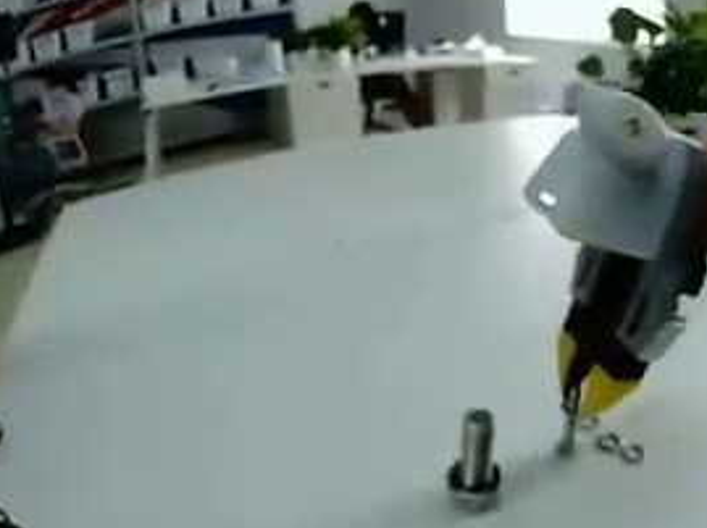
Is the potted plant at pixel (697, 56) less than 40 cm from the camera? no
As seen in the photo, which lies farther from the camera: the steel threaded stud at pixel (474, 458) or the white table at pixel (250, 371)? the white table
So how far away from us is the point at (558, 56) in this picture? 383.5 cm
